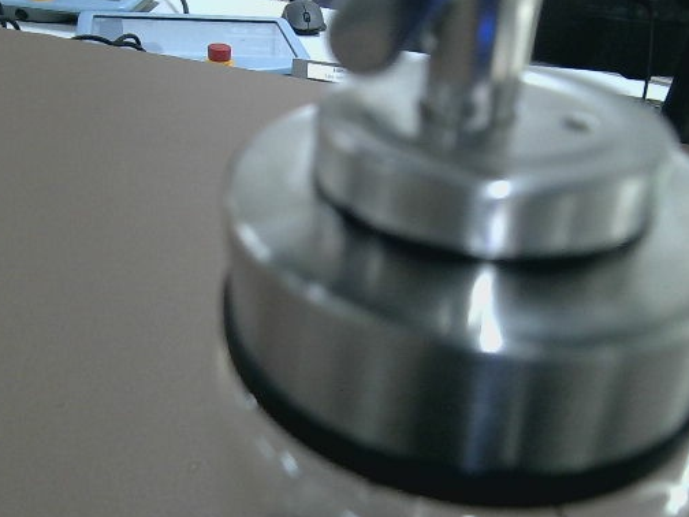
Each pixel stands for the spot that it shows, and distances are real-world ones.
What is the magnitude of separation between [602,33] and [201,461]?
0.531 metres

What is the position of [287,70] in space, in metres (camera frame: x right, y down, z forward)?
(-0.071, -0.235, 0.789)

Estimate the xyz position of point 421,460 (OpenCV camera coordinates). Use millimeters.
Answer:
(29, 77, 241)

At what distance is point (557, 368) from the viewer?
260mm

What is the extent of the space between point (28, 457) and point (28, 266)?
0.115 m

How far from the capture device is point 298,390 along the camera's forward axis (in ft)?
0.843

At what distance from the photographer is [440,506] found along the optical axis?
0.740ft

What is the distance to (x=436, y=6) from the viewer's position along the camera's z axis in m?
0.253

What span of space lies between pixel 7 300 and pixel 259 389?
4.84 inches

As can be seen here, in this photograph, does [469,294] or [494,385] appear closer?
[494,385]

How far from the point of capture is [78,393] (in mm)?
244

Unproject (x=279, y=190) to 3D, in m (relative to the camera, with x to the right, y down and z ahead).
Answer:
(-0.035, -0.037, 0.341)

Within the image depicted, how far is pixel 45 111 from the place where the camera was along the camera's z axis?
0.445 meters

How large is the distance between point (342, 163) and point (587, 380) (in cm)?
14.7

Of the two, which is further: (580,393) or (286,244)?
(286,244)

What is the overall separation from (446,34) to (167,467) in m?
0.209

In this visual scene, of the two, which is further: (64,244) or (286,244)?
(64,244)

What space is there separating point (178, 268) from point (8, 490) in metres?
0.134

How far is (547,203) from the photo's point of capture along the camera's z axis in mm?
305

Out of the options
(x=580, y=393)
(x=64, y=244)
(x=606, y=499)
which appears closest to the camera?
(x=606, y=499)

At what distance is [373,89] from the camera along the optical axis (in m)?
0.347

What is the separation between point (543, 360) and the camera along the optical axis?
25.8cm

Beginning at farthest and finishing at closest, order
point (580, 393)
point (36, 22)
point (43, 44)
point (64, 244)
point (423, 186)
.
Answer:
point (36, 22), point (43, 44), point (64, 244), point (423, 186), point (580, 393)
